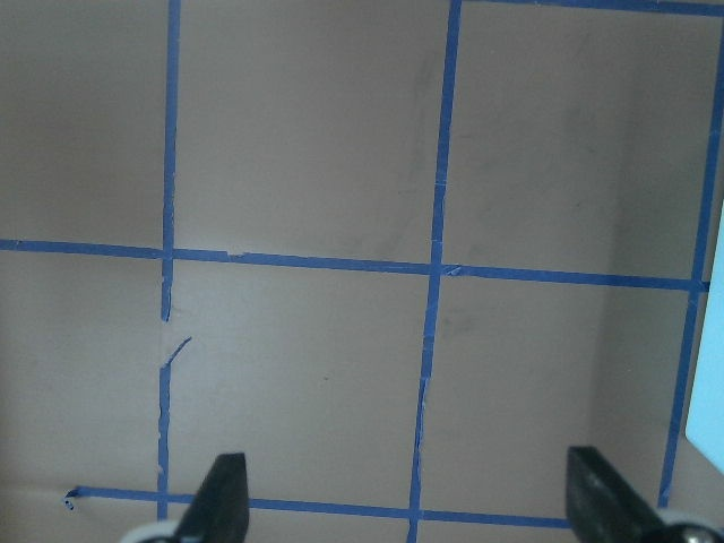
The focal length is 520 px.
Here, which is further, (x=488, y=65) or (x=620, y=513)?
(x=488, y=65)

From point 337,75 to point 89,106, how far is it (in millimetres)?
225

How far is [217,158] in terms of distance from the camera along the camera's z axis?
472 mm

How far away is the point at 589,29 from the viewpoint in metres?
0.453

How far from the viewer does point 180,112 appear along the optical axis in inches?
18.41

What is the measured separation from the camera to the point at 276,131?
468 mm

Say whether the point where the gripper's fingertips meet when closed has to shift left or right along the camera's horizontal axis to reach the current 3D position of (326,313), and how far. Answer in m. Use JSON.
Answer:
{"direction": "left", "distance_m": 0.051}

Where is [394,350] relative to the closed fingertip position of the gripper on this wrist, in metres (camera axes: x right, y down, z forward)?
(0.013, 0.017, 0.332)

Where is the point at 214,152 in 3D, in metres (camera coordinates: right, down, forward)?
(-0.139, -0.105, 0.472)

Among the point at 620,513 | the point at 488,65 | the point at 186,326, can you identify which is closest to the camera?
the point at 620,513

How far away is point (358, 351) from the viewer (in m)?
0.493

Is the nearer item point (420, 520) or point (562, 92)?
point (562, 92)

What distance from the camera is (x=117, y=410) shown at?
504mm

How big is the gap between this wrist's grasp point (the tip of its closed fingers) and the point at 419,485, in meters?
0.383

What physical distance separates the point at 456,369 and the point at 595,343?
13.2 cm

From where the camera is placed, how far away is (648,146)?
46.4 cm

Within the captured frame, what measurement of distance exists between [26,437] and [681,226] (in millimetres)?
653

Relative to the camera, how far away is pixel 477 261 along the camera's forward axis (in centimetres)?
48.0

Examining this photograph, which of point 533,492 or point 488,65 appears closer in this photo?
point 488,65

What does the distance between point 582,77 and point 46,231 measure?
1.654ft

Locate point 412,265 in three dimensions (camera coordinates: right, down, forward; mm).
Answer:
(40, -2, 482)

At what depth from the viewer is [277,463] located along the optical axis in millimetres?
508

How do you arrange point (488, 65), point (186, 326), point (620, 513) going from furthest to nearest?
1. point (186, 326)
2. point (488, 65)
3. point (620, 513)

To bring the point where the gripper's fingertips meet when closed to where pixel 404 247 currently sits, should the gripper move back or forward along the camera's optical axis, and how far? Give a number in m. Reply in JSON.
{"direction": "forward", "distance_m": 0.320}

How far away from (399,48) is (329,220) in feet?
0.534

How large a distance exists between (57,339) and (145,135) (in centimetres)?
21.3

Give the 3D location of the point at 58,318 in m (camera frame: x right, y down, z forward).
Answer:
(-0.294, 0.048, 0.494)
